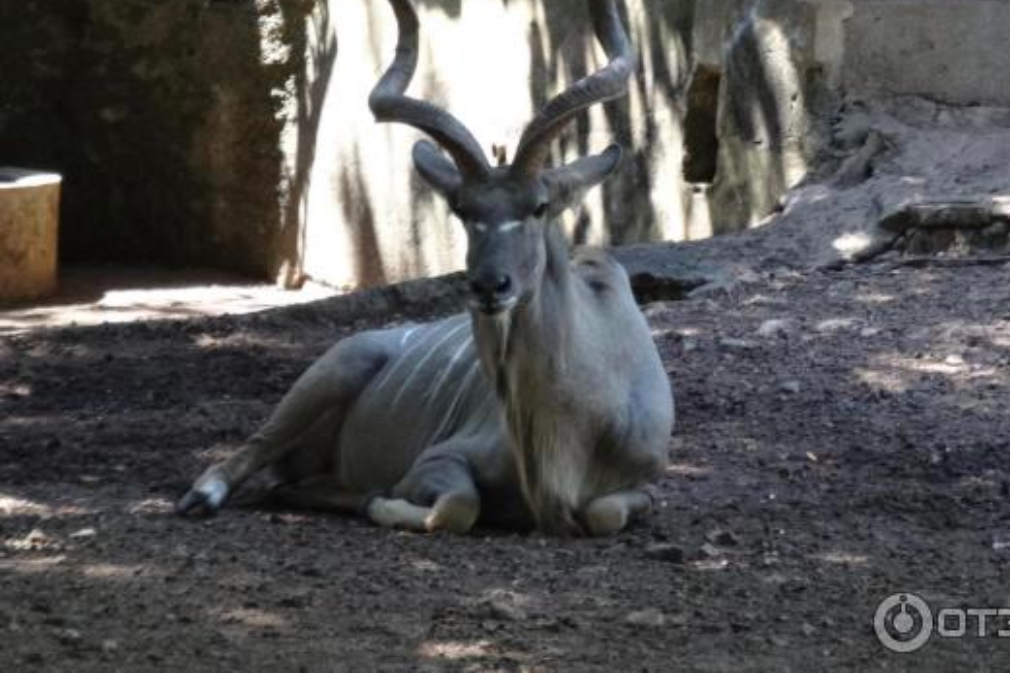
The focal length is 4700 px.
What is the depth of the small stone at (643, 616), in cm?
875.5
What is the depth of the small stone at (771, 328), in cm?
1416.1
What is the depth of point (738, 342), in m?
13.94
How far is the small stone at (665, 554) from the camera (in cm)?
979.9
